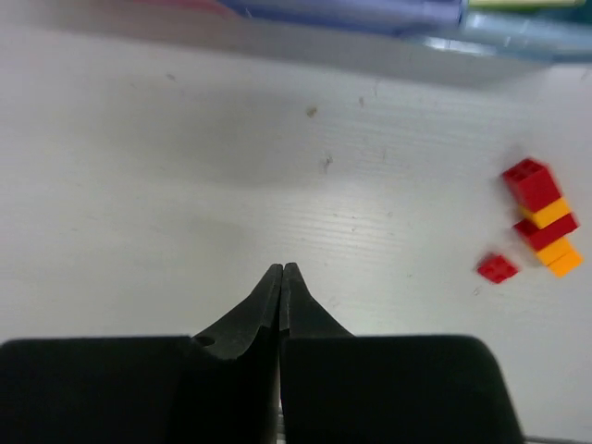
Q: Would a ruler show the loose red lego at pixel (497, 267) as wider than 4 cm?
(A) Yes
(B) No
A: B
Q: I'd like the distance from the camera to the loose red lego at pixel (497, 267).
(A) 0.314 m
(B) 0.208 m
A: B
